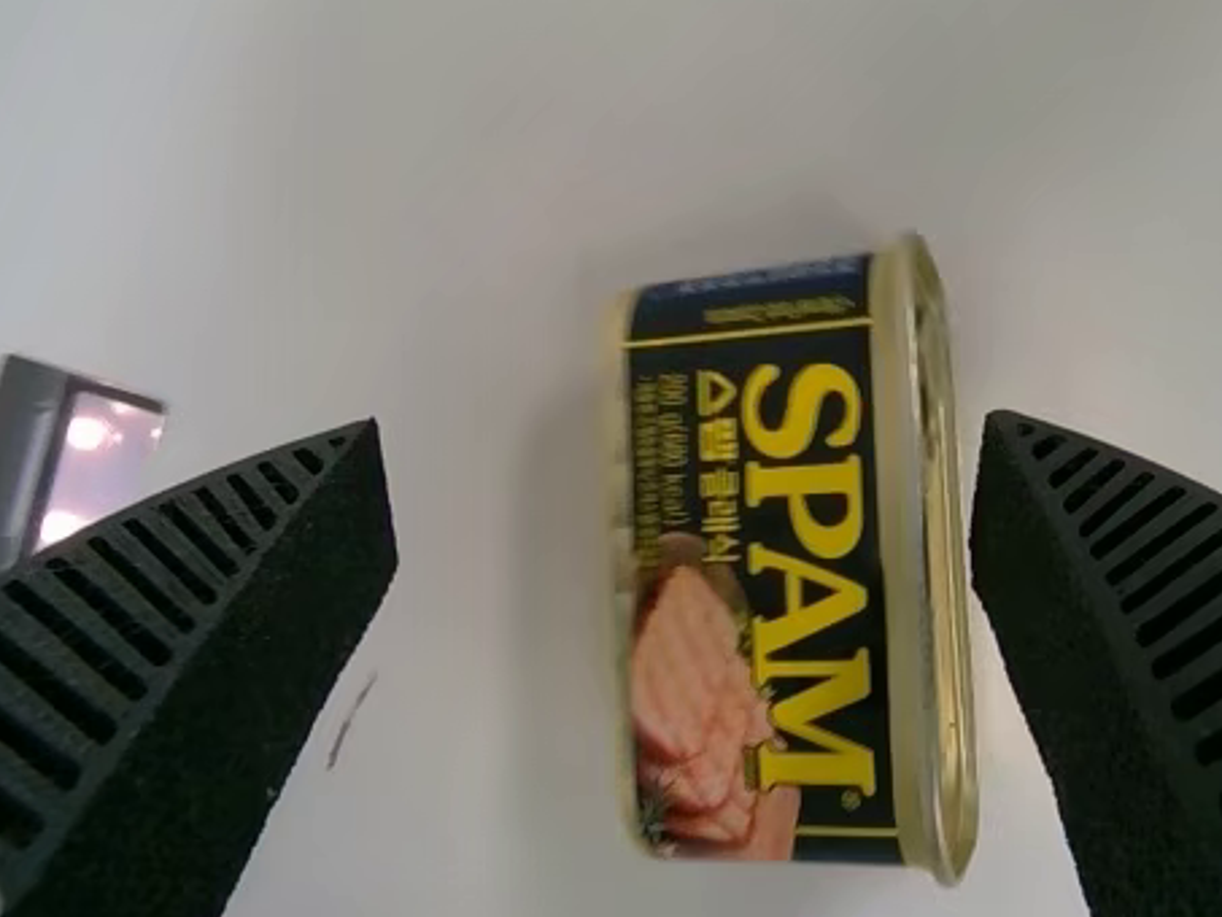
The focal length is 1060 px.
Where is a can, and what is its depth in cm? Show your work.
Position in the image: (789, 578)
Edge pixels: (768, 268), (805, 858)
Span in pixels = sqrt((805 - 768)^2 + (858 - 268)^2) = 591 px
True span: about 9.0 cm
Distance from the camera = focal length * true span / span in pixels = 1060 * 9.0 / 591 = 16.1 cm
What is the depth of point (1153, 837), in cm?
8.3
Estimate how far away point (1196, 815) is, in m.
0.076
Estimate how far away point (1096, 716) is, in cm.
9.5
